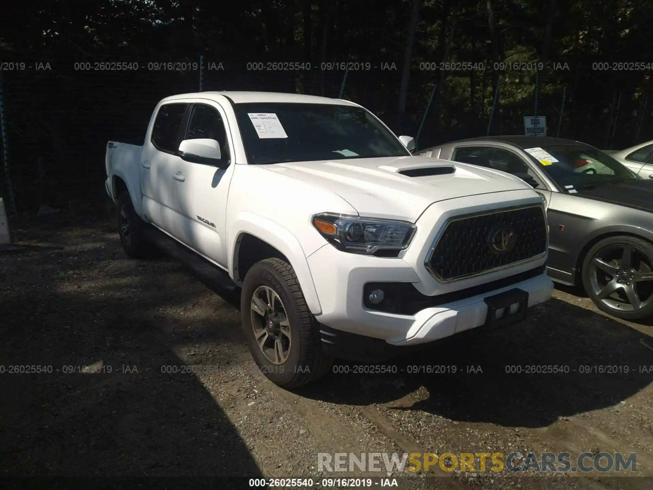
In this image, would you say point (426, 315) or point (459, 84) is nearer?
point (426, 315)

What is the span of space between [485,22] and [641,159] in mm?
15220

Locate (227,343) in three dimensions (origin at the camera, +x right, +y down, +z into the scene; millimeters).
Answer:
(-783, 775, 4145)

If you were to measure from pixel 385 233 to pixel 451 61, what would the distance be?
22.6 m

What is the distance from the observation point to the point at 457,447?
295cm

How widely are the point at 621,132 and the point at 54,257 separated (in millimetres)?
19580

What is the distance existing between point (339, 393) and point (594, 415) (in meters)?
1.60

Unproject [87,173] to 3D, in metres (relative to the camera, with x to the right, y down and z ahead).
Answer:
(-4.10, -1.23, 9.01)

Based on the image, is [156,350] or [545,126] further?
[545,126]

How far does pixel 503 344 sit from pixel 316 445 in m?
1.94

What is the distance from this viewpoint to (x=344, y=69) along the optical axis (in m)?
13.3

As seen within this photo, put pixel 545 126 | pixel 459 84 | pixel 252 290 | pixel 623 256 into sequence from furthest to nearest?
1. pixel 459 84
2. pixel 545 126
3. pixel 623 256
4. pixel 252 290

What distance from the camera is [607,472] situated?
2.81 meters

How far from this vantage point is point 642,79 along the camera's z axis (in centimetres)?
1773

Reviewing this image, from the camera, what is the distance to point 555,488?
267cm

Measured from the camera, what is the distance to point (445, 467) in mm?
2807

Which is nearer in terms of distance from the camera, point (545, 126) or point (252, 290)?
point (252, 290)

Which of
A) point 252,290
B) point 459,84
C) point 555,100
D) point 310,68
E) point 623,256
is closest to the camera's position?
point 252,290

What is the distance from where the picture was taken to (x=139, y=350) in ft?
13.1

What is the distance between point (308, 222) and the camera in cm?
295

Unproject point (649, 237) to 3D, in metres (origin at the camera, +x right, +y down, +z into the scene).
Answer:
(2.65, -0.07, 4.30)

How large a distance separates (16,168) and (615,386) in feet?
28.4

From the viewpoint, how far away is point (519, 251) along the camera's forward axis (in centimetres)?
329
